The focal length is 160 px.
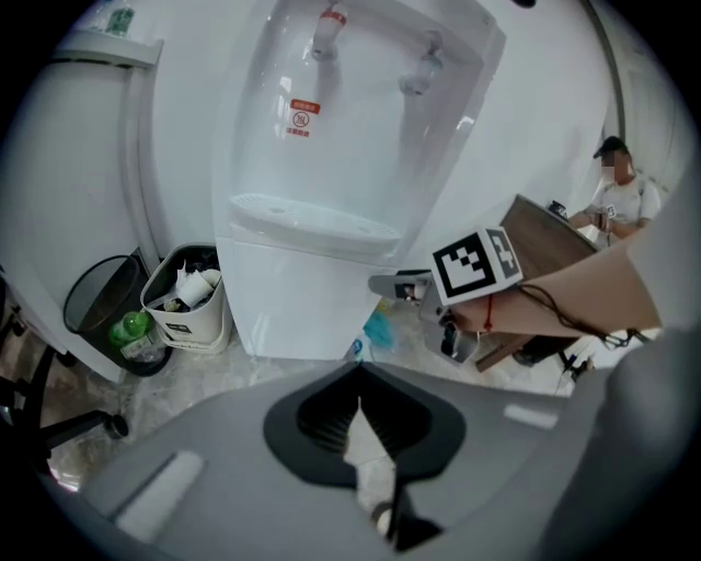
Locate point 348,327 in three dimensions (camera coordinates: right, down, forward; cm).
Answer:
(-0.9, 11.0, 38.5)

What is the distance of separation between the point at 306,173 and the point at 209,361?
52.8 centimetres

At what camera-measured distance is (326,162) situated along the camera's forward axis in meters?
0.179

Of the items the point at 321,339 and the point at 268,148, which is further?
the point at 321,339

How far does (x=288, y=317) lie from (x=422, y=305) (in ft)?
0.848

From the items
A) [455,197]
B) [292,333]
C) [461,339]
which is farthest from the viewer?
[455,197]

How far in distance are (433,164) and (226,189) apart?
261mm

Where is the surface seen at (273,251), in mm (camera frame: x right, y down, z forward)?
(-110, -41, 216)

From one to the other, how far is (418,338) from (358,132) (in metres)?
0.731

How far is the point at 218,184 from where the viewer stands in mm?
146

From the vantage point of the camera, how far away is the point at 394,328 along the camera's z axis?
2.222ft

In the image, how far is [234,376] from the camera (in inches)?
14.10

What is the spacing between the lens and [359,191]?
210 millimetres

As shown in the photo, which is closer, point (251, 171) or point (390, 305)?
point (251, 171)

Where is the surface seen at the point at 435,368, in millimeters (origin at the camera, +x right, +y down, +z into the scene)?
(335, 355, 583)

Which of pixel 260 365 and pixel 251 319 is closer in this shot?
pixel 251 319

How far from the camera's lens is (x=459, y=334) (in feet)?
0.600

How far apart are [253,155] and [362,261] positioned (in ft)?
0.672

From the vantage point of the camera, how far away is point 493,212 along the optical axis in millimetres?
556

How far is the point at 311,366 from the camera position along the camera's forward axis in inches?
18.17

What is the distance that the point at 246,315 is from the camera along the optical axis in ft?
0.979

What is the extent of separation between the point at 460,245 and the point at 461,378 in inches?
28.56

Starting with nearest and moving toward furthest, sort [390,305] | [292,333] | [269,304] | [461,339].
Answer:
[461,339] → [269,304] → [292,333] → [390,305]
